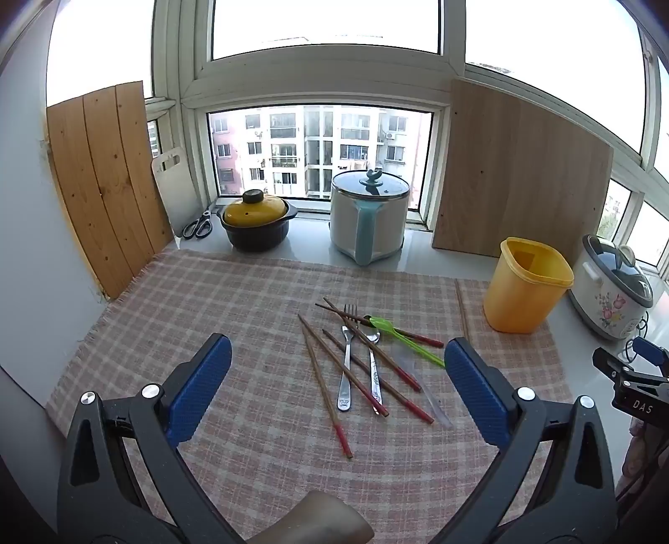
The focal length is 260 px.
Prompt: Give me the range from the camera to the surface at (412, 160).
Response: approx. 0.625 meters

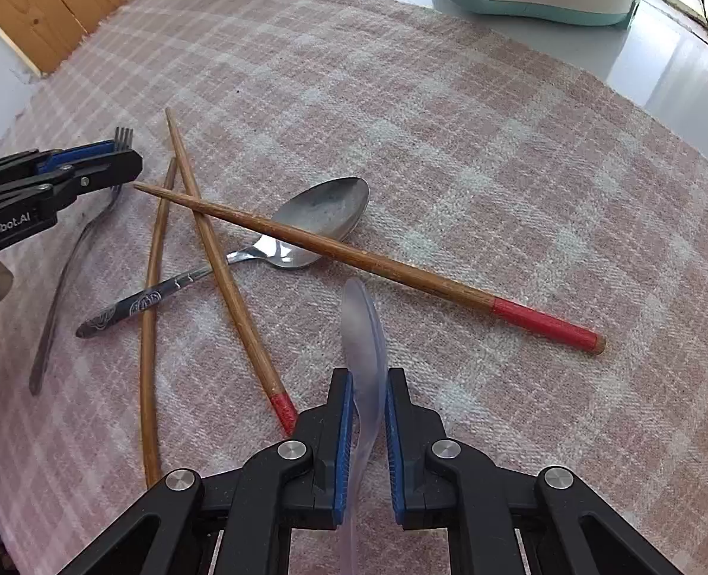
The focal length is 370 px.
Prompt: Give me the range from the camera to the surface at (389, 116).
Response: approx. 0.161 meters

